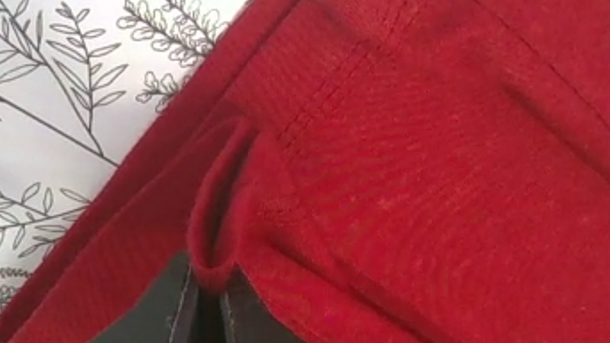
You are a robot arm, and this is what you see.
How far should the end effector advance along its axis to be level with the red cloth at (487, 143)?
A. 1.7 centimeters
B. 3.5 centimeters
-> B
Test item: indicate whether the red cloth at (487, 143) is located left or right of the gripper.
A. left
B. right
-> B
